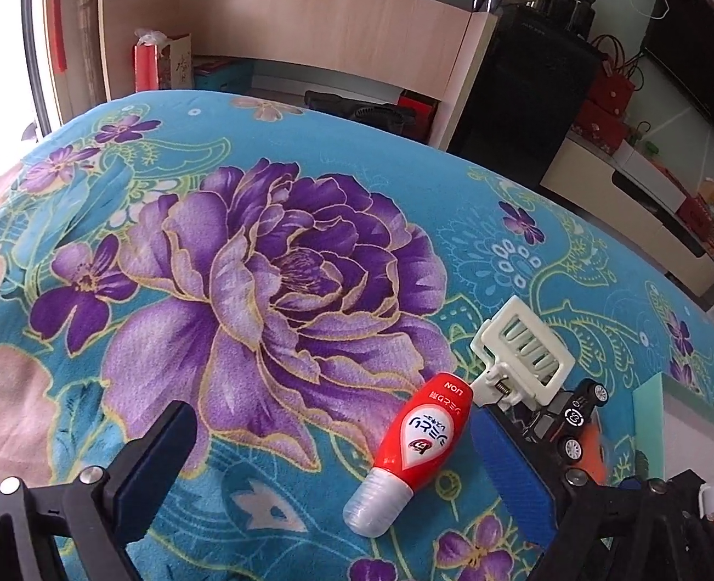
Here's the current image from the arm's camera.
Query: distance from camera to the surface at [585, 450]? Reply in plain English.
Result: Looks like 12.9 centimeters.
Query: Estimate the camera's range to the surface at [448, 79]. Reply in plain English.
Result: That's 105.7 centimeters.
Query: Range to the surface at [388, 35]? Reply in plain English.
Result: Around 97.8 centimeters.
